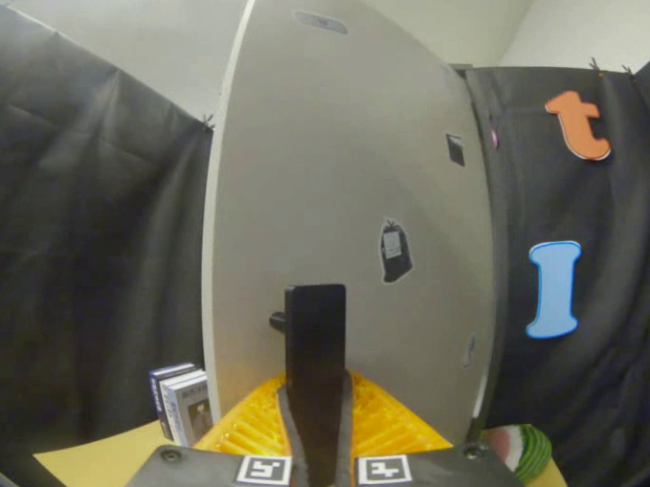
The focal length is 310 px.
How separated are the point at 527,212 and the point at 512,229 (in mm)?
67

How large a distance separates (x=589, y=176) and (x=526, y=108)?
0.942 feet

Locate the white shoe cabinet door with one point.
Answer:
[339,175]

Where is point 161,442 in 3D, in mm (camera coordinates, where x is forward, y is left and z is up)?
(597, 450, -623)

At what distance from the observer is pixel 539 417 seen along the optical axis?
60.8 cm

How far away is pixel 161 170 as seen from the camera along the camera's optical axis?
928mm

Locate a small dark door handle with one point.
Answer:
[279, 320]

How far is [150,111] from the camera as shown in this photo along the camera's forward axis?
2.739ft

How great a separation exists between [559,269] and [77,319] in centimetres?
127.8

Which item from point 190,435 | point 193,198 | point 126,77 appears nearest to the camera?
point 190,435

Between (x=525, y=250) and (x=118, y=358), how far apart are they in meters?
1.193

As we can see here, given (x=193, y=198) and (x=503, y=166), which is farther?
(x=193, y=198)

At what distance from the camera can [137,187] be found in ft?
2.741

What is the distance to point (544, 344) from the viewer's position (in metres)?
0.642

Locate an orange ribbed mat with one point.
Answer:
[389, 423]

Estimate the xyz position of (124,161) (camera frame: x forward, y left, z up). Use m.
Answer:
(0.776, 0.603, 0.285)

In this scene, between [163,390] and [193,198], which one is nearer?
[163,390]

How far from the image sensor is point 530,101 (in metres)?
0.676

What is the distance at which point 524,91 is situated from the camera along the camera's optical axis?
2.250ft

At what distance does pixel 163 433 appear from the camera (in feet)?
2.113
